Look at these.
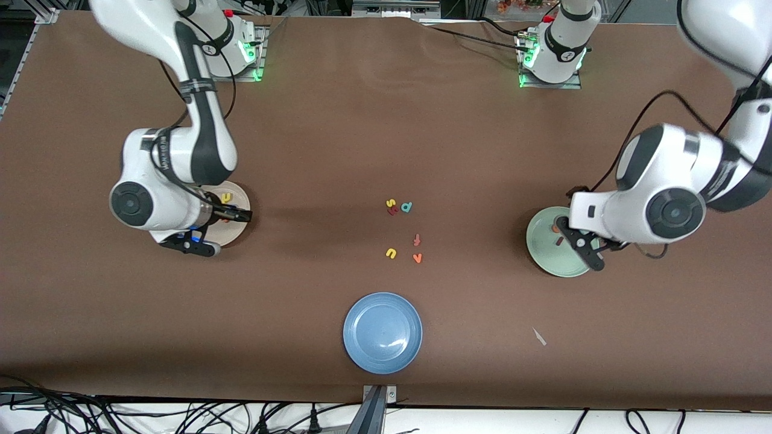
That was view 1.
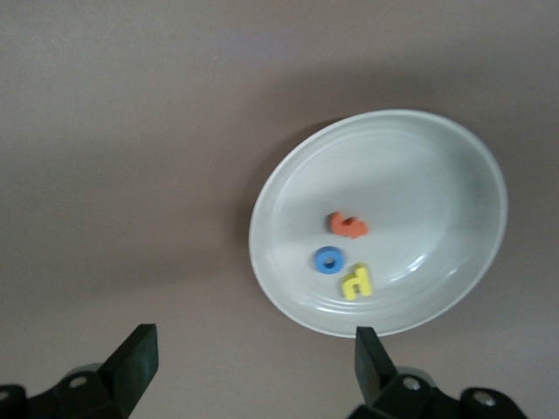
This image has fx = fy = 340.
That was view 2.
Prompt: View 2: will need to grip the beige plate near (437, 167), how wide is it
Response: In reality, the beige plate near (437, 167) is 19.6 cm wide.

